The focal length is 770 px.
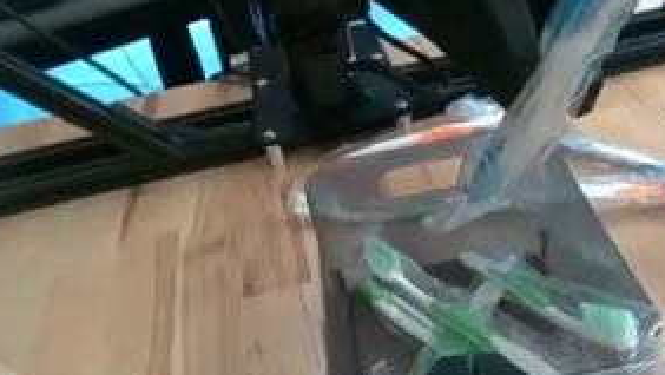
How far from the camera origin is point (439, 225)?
467 millimetres

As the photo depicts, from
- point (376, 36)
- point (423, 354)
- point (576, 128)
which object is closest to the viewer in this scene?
point (423, 354)

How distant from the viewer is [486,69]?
165mm

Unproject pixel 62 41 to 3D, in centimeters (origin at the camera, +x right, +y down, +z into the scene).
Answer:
(-28.1, -15.2, 84.6)

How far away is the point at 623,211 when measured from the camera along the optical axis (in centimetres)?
47.7

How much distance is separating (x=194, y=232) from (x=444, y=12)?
16.04 inches

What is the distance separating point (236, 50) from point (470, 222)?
50.4cm

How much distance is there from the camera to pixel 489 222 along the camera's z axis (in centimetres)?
47.0

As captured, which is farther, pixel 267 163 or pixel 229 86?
pixel 229 86

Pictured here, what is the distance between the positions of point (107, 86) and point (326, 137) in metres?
0.30

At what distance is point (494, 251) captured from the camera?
1.445ft

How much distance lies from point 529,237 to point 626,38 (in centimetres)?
30.7

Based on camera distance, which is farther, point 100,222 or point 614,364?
point 100,222

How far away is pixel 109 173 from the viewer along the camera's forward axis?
0.63m

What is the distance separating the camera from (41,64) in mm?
849

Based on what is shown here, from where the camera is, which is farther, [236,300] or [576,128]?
[576,128]

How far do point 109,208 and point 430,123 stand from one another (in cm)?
25.9

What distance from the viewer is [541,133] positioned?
0.518 ft

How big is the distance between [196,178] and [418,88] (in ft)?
0.64

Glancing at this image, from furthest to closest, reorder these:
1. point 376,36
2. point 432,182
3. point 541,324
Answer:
1. point 376,36
2. point 432,182
3. point 541,324

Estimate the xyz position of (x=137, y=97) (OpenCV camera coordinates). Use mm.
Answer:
(-189, -87, 780)

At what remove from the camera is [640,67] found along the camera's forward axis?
25.29 inches

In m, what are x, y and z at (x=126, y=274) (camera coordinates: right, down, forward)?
(-0.138, 0.060, 0.528)
